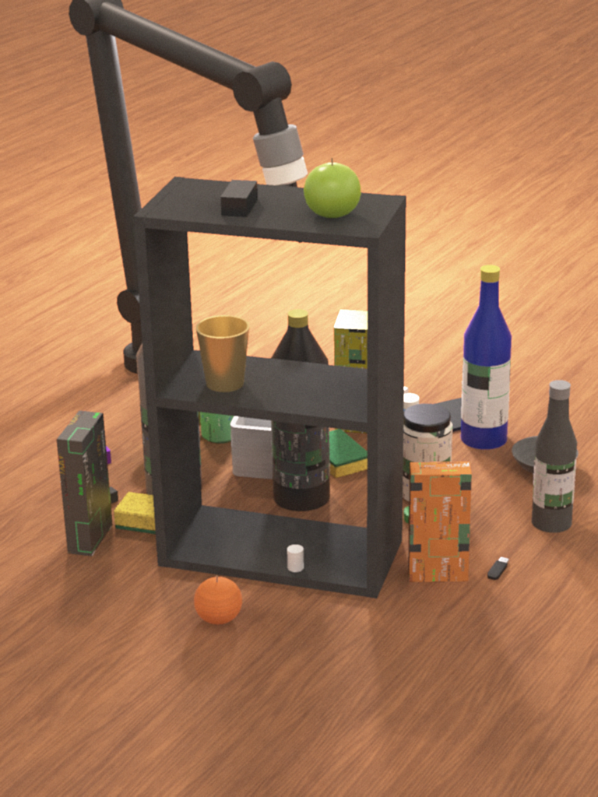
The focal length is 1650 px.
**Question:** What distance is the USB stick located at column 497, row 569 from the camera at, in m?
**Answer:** 2.34

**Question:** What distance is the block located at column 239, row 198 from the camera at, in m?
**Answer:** 2.11

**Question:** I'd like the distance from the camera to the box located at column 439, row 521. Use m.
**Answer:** 2.28

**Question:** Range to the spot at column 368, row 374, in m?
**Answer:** 2.14

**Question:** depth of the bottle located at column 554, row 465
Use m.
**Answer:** 2.38

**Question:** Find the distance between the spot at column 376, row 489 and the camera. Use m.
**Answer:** 2.21

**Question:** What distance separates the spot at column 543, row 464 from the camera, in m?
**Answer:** 2.39

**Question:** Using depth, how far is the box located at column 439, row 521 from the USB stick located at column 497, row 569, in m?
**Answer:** 0.13

